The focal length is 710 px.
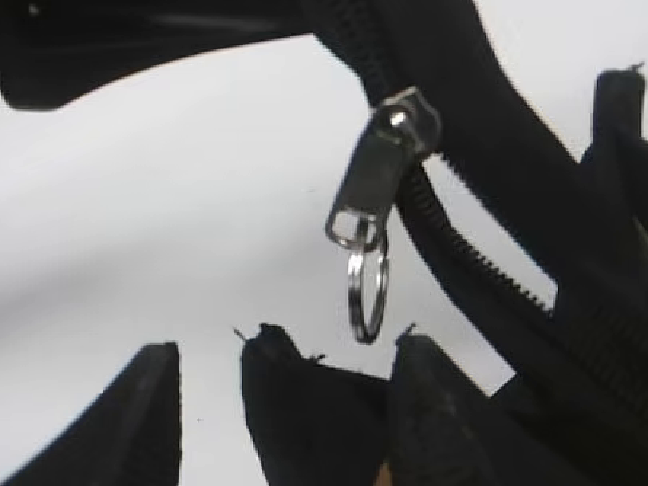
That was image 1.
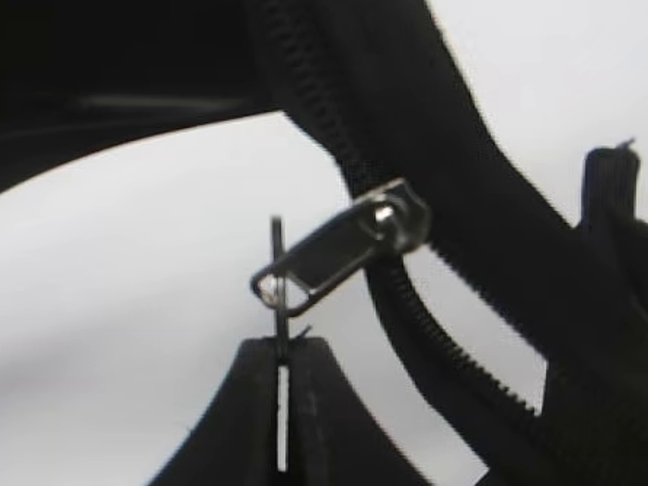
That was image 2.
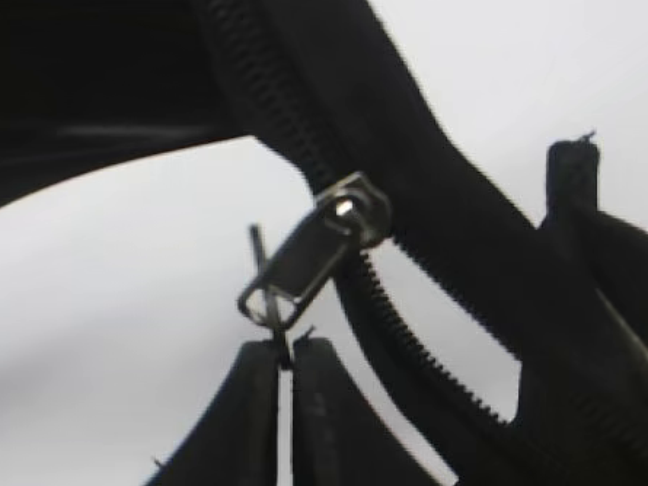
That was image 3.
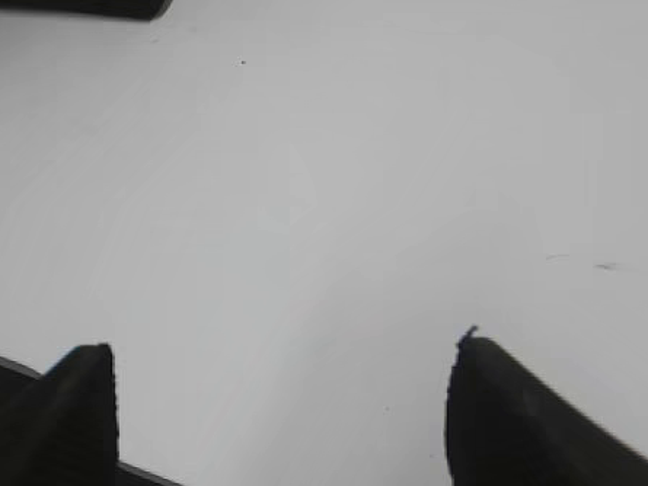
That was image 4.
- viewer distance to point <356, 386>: 11.4 inches
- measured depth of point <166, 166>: 13.3 inches
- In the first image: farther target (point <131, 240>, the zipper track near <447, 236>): Point <131, 240>
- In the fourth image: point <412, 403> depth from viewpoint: 11.4 inches
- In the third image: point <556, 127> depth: 15.1 inches
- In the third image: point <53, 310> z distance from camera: 15.0 inches
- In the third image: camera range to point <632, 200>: 13.7 inches
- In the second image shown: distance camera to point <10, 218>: 16.7 inches
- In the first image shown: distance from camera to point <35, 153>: 17.7 inches
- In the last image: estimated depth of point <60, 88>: 14.1 inches
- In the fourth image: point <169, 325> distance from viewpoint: 11.8 inches
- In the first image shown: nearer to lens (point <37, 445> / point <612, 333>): Point <612, 333>
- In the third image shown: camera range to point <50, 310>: 15.0 inches
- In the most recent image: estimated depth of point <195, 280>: 12.2 inches
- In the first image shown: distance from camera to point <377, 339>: 12.8 inches
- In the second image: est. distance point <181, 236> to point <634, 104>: 9.7 inches
